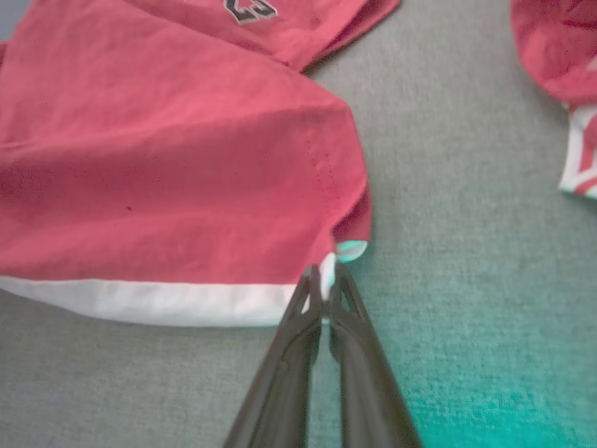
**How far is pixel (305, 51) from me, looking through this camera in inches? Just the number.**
6.8

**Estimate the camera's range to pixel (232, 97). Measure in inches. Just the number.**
4.5

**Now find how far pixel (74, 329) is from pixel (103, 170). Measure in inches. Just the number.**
3.0

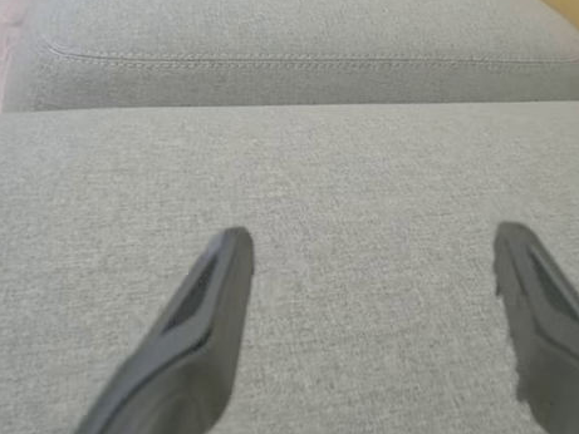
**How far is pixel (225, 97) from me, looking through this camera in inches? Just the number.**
19.6

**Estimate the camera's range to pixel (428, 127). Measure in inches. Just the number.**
13.2

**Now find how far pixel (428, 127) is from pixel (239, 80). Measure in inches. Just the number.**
8.3

